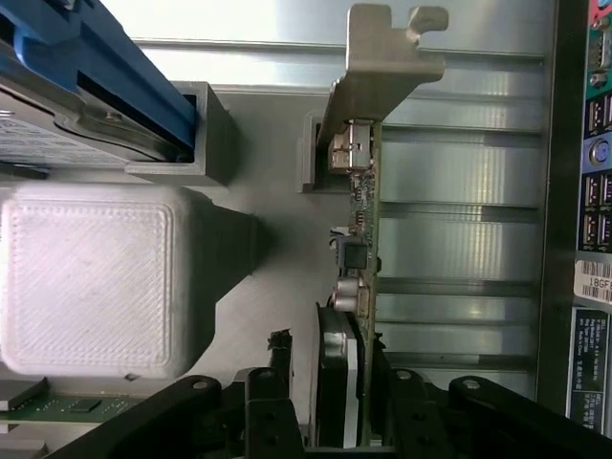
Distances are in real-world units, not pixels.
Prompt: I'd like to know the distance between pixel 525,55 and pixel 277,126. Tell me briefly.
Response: Estimated: 13.3 centimeters.

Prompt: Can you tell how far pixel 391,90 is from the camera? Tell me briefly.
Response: Pixel 391,90 sits about 8.2 centimeters away.

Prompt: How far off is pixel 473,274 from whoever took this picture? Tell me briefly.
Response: Close to 19.7 centimeters.

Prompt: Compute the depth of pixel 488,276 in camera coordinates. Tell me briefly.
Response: About 19.7 centimeters.

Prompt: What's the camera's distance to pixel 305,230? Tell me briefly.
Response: It's 19.3 centimeters away.

